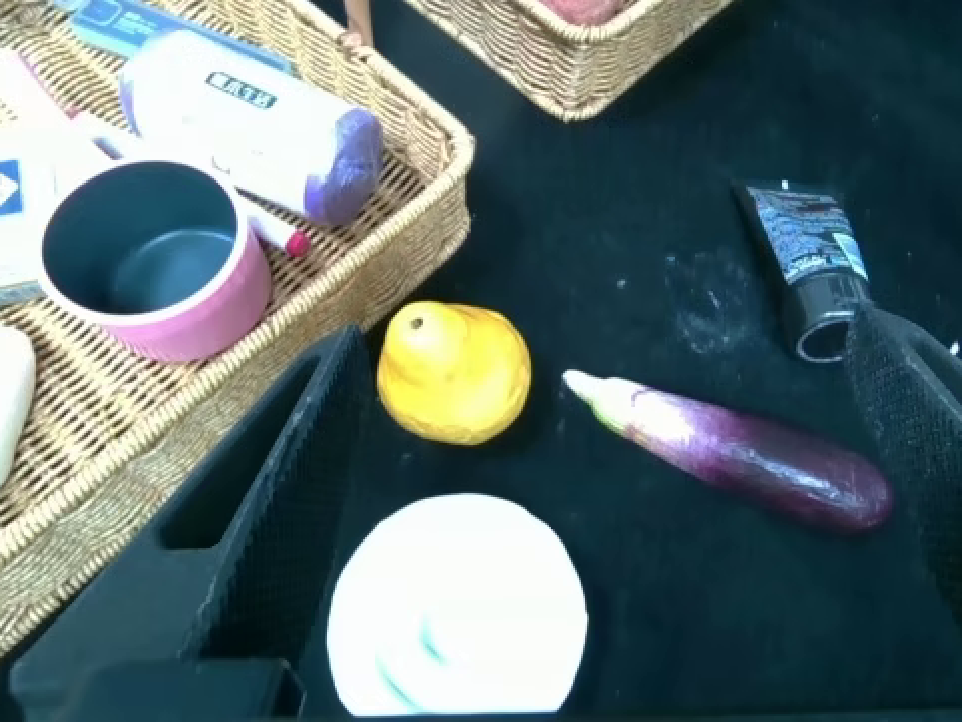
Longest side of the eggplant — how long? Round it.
17 centimetres
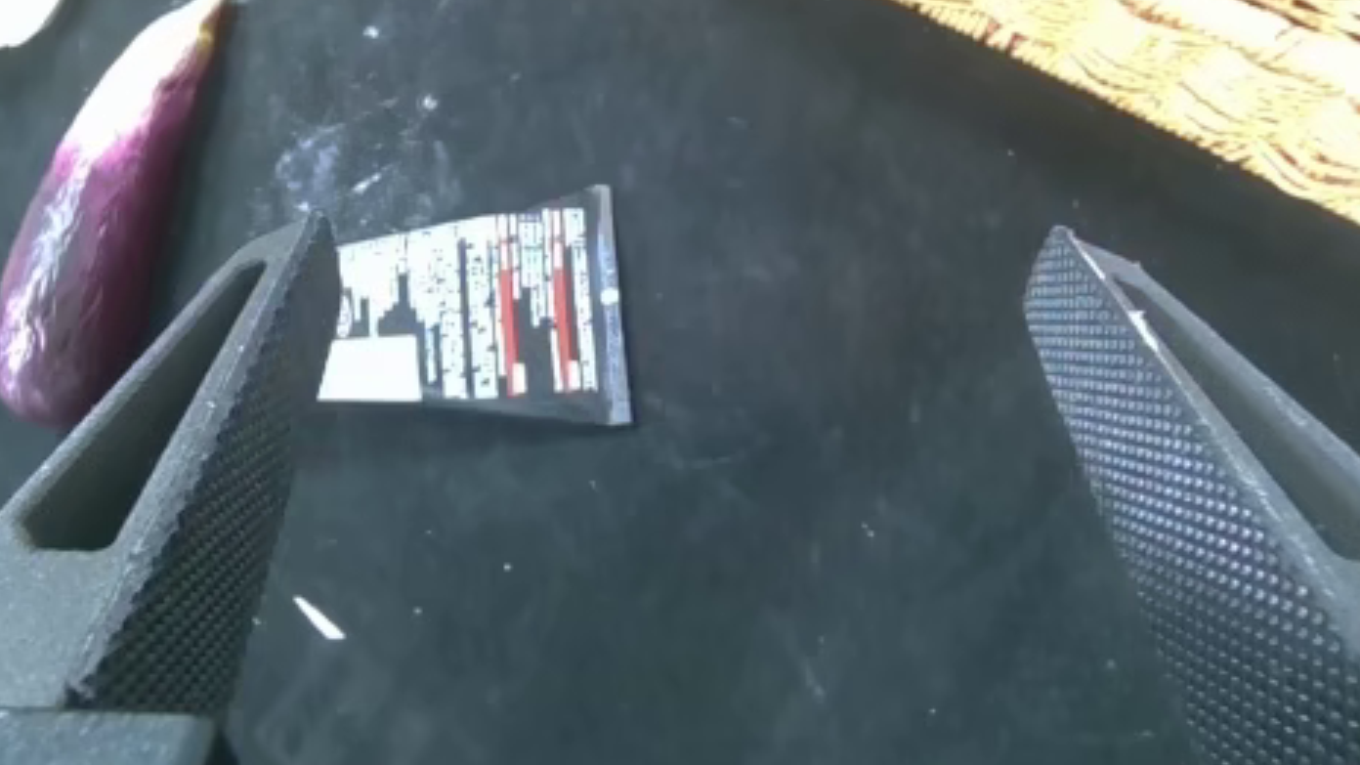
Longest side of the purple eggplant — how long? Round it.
15 centimetres
